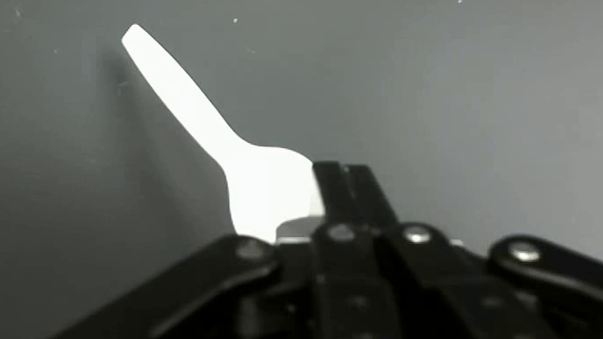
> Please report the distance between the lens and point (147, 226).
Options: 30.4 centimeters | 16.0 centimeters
30.4 centimeters
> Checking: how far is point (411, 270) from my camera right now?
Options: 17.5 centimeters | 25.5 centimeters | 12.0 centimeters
12.0 centimeters
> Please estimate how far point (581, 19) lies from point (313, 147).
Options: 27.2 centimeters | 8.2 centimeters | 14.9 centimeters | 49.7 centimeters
14.9 centimeters
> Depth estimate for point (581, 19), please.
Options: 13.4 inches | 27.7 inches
13.4 inches
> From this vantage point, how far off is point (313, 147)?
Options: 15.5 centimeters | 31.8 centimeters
31.8 centimeters
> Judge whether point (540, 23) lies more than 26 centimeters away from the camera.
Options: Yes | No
Yes
